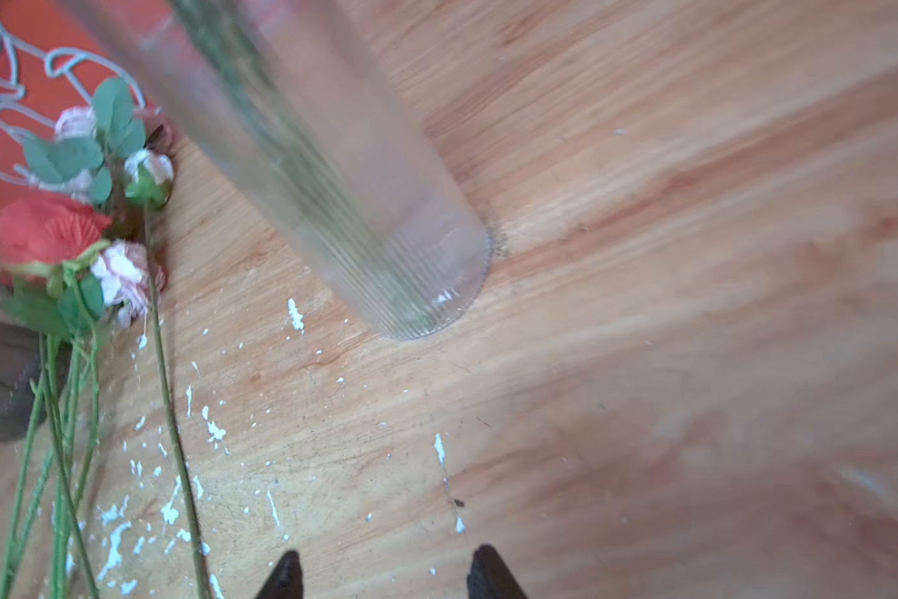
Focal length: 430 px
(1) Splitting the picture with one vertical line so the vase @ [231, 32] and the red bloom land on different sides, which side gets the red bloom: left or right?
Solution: left
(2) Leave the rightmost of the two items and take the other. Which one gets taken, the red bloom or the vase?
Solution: the red bloom
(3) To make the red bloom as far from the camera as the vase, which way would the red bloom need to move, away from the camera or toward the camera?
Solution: toward the camera
